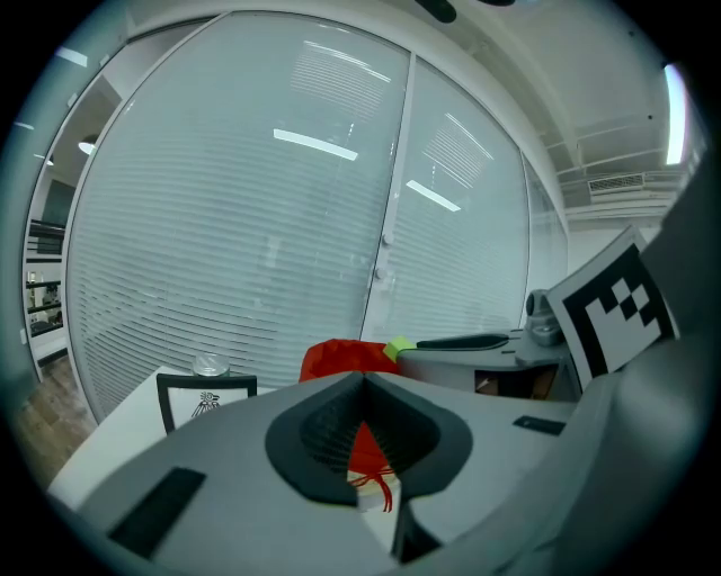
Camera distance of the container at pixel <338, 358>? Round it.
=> 24 cm
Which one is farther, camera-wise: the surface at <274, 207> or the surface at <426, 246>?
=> the surface at <426, 246>
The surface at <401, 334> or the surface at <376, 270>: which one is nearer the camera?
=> the surface at <376, 270>
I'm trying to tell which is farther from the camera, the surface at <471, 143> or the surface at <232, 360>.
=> the surface at <471, 143>
